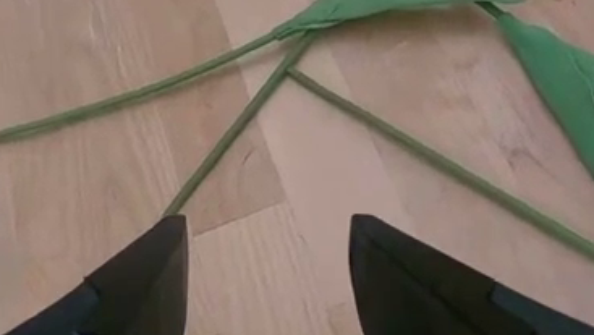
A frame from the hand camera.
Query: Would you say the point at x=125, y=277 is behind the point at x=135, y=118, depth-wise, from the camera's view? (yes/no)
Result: No.
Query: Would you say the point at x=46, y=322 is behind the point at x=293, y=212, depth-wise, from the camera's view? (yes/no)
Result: No.
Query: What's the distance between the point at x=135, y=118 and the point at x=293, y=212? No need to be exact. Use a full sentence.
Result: The point at x=135, y=118 and the point at x=293, y=212 sit about 10 cm from each other.
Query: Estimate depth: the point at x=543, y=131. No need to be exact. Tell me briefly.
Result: The camera depth at the point at x=543, y=131 is 24 cm.
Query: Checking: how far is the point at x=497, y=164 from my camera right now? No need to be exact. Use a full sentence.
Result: From the lens, the point at x=497, y=164 is about 24 cm away.
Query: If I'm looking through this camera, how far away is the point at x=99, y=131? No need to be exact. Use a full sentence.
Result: The camera sees the point at x=99, y=131 at a depth of 27 cm.
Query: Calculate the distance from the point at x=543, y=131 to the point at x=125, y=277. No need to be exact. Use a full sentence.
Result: Taking depth into account, the point at x=543, y=131 and the point at x=125, y=277 are 21 cm apart.
